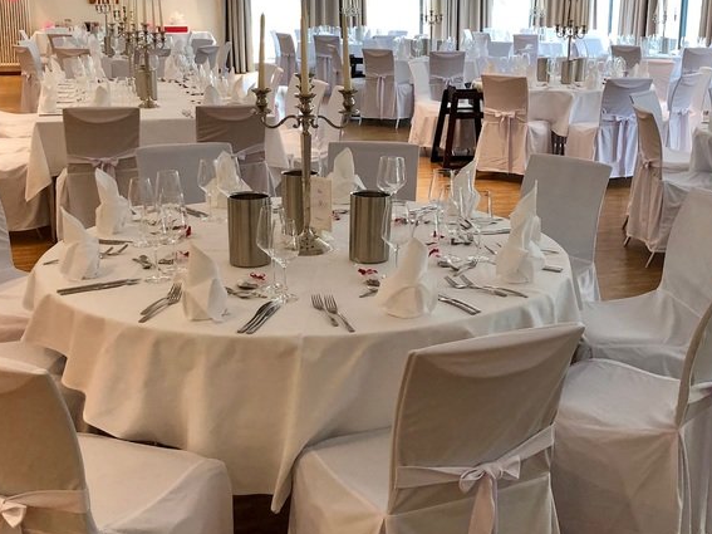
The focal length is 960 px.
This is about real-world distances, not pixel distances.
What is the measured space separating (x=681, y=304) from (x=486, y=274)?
0.93 meters

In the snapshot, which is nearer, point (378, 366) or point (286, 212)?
point (378, 366)

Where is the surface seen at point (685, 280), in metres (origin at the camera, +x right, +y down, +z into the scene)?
(1.20, 0.05, 3.43)

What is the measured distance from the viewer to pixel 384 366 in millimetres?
2481

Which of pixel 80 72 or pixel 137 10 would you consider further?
pixel 137 10

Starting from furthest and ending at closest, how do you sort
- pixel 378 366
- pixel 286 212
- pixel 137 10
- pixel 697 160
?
1. pixel 137 10
2. pixel 697 160
3. pixel 286 212
4. pixel 378 366

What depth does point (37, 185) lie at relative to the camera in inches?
239

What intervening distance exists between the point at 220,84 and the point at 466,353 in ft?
19.4

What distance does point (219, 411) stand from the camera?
8.14 feet

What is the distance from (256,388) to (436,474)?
0.58 metres

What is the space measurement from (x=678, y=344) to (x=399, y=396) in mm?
1622

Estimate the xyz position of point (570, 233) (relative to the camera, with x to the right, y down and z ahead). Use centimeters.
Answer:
(92, -15, 405)

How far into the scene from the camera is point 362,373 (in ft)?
8.08

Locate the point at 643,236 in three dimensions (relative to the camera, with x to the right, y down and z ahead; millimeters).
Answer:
(1869, -195, 6119)

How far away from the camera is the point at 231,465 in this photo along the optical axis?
253 centimetres

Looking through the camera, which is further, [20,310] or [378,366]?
[20,310]

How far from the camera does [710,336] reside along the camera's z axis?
2463 mm

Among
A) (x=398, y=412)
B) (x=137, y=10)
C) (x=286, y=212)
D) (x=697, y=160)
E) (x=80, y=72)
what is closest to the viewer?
(x=398, y=412)

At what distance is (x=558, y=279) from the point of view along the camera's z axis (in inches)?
114

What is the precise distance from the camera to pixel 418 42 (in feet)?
40.8

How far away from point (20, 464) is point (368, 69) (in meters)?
9.94

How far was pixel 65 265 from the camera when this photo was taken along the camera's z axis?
9.57 ft

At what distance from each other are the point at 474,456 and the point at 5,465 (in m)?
1.00
